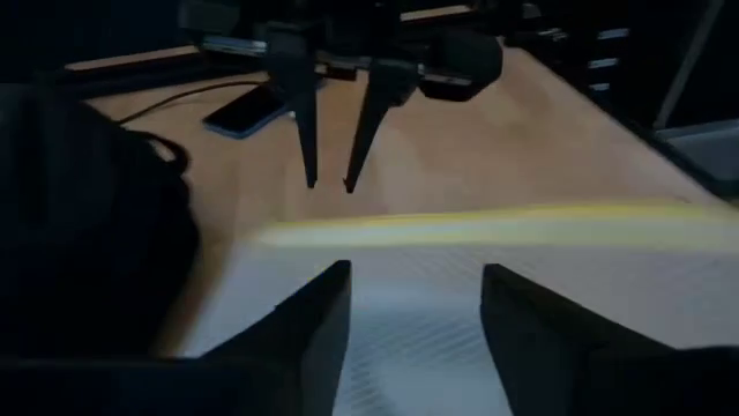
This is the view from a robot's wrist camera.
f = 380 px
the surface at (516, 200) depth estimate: 12.1 inches.
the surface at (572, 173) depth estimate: 12.8 inches.
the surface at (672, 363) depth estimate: 1.7 inches.
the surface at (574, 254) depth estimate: 10.5 inches.
